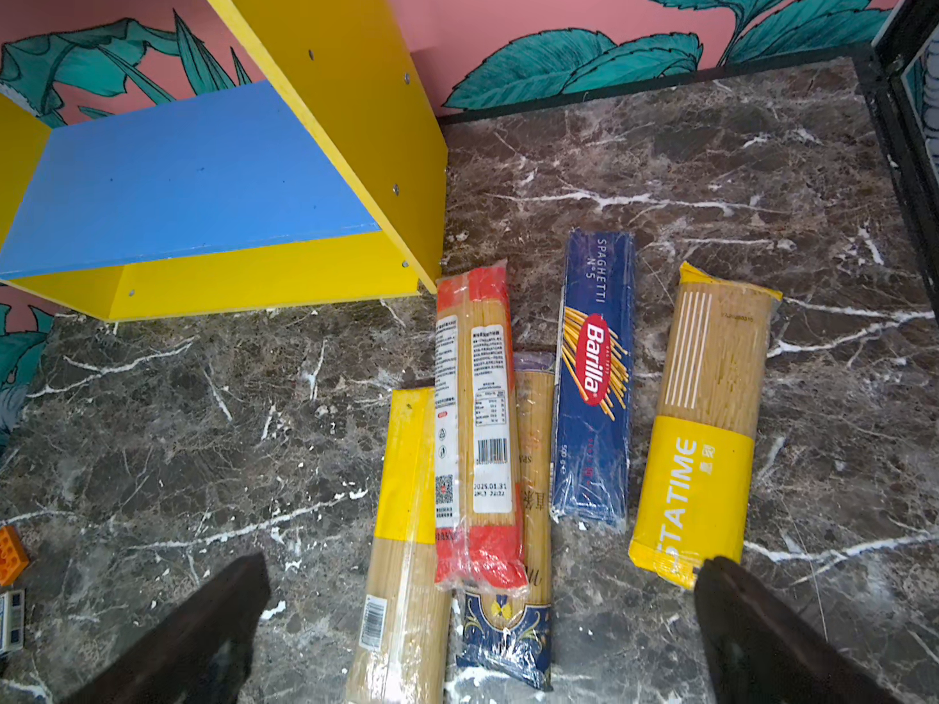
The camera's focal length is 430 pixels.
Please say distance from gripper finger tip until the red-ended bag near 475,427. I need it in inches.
12.0 in.
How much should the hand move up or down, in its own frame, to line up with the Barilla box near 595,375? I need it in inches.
Down by 4.9 in.
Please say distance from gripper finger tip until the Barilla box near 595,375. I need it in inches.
12.7 in.
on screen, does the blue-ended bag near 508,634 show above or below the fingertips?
Below.
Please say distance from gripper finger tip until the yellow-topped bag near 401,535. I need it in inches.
13.5 in.
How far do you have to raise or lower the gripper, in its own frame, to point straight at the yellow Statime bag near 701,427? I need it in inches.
Down by 5.9 in.
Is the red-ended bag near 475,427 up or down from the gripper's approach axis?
Down.
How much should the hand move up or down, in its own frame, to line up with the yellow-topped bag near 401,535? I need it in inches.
Down by 10.0 in.
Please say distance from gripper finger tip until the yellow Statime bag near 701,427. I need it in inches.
13.5 in.
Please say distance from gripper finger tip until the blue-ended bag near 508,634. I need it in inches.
12.6 in.
